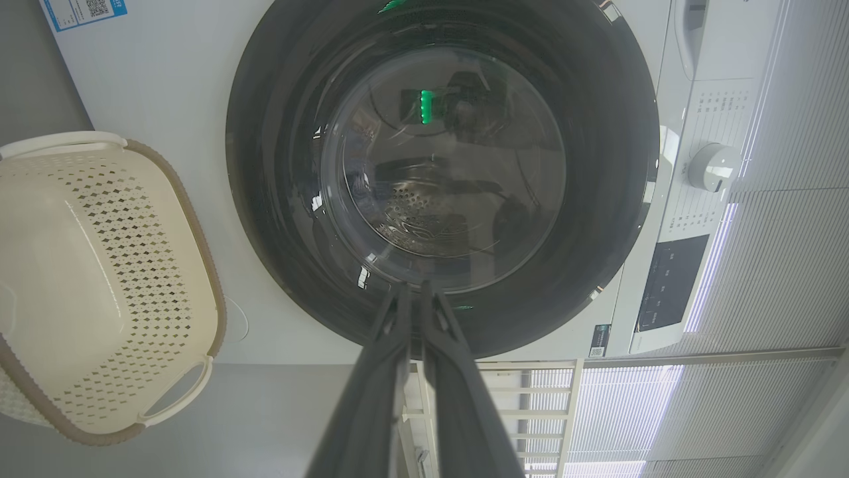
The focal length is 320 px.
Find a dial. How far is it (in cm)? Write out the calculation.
Position in the image: (714, 166)
Endpoints: (706, 190), (720, 143)
Span in the image = √((720 - 706)² + (190 - 143)²) = 49 px
Physical span ≈ 5.9 cm
Distance = focal length × physical span / span in the image = 320 × 5.9 / 49 = 38.5 cm
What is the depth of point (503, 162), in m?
0.389
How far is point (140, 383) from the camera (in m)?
0.377
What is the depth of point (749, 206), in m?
0.631
